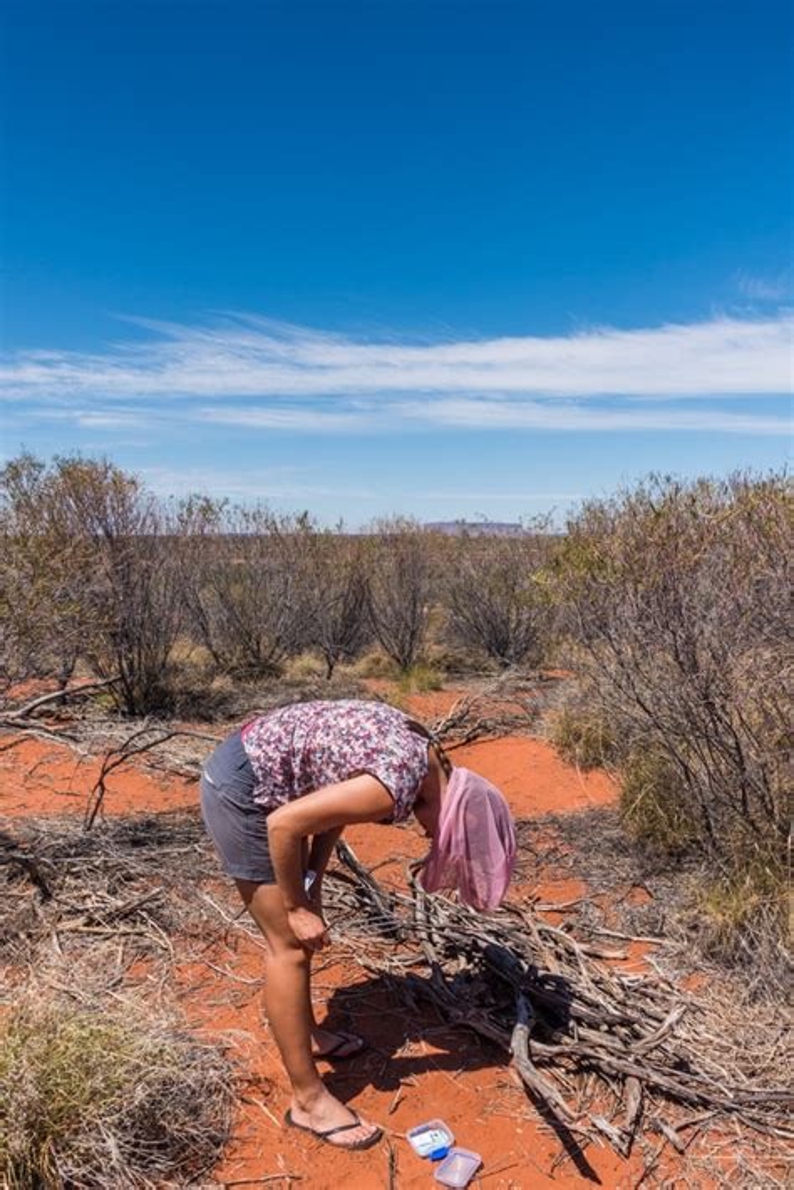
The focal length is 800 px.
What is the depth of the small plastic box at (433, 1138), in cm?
252.7
